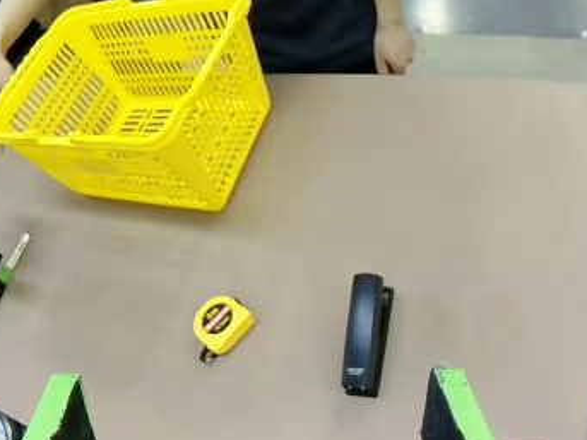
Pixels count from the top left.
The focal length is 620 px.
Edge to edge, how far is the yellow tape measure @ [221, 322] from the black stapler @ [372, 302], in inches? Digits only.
5
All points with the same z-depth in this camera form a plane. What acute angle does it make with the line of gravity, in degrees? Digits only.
51
